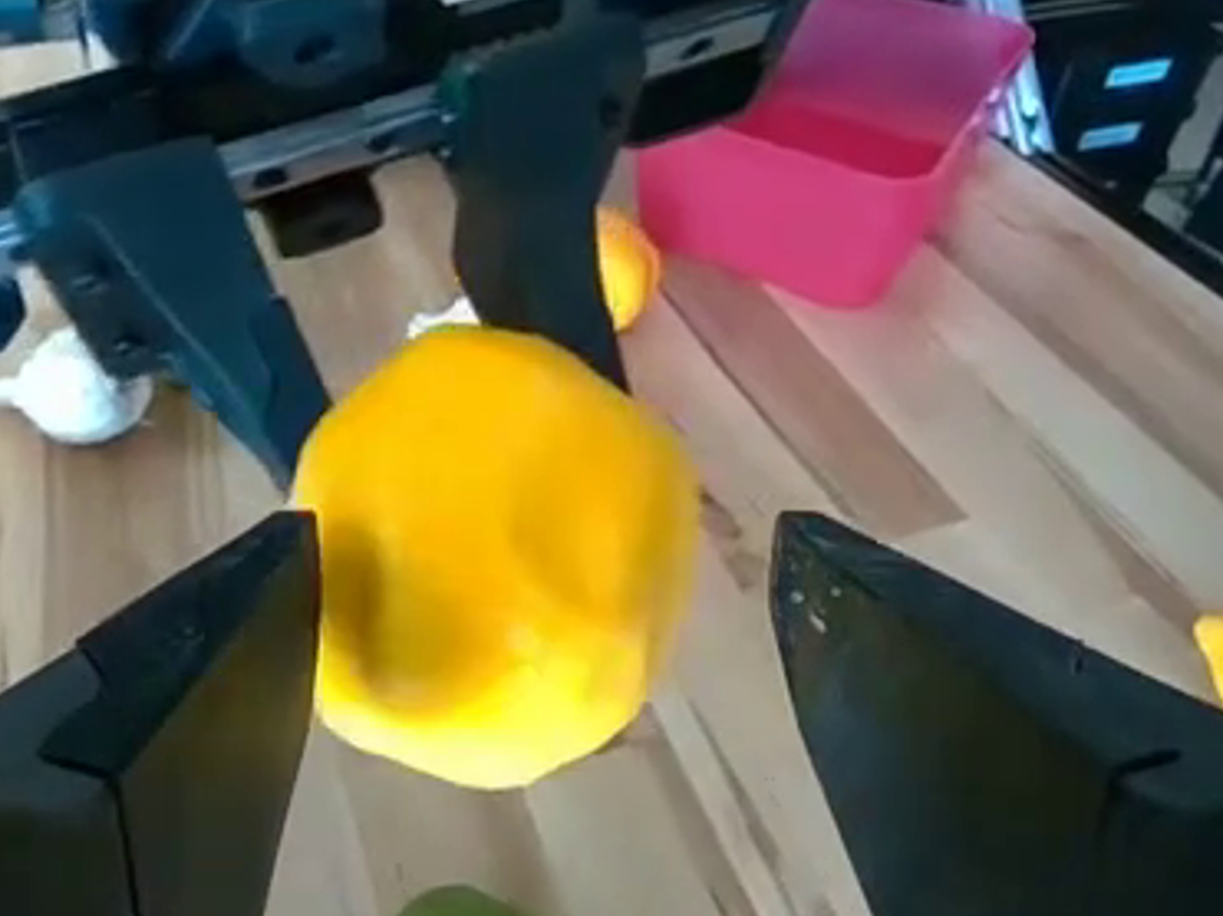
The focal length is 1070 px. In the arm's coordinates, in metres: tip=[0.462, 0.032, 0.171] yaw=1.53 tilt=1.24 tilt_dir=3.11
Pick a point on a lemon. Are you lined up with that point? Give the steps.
Lemon: pixel (499, 555)
Spot straight below the gripper: (559, 592)
Error right in the picture ≈ -0.007 m
Error up in the picture ≈ 0.001 m
Picture right, in the arm's axes = (cos(yaw), sin(yaw)) = (cos(1.53), sin(1.53)) = (0.041, 0.999)
Picture up, in the arm's axes = (-sin(yaw), cos(yaw)) = (-0.999, 0.041)
Move = error right × picture right + error up × picture up = -0.007 × (0.041, 0.999) + 0.001 × (-0.999, 0.041) = (-0.001, -0.007) m
Target = tip + move = (0.462, 0.032) + (-0.001, -0.007) = (0.461, 0.025) m
Distance to move = √((-0.001)² + (-0.007)²) = 0.007 m
Lined up (within 0.02 m)? 0.007 < 0.02, so yes
